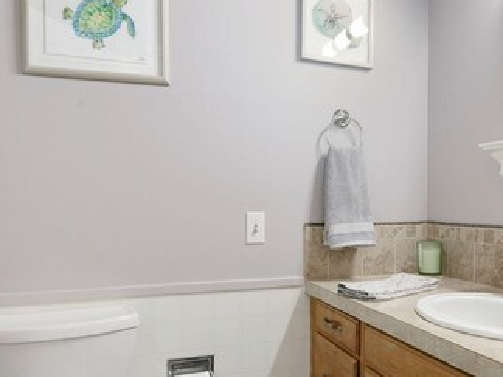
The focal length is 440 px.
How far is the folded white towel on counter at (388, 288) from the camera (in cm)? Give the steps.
Endpoints: (339, 294), (438, 278)
Actual size ≈ 33.6 cm
Size in pixels = √((438 − 339)² + (294 − 278)²) = 100 px
Depth = focal length × actual size / size in pixels = 440 × 33.6 / 100 = 147.8 cm
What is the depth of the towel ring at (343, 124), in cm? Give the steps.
Endpoints: (329, 122), (364, 139)
Actual size ≈ 15.9 cm
Size in pixels = √((364 − 329)² + (139 − 122)²) = 39 px
Depth = focal length × actual size / size in pixels = 440 × 15.9 / 39 = 179.4 cm
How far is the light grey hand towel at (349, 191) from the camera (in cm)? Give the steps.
Endpoints: (347, 146), (350, 247)
Actual size ≈ 39.0 cm
Size in pixels = √((350 − 347)² + (247 − 146)²) = 101 px
Depth = focal length × actual size / size in pixels = 440 × 39.0 / 101 = 169.9 cm
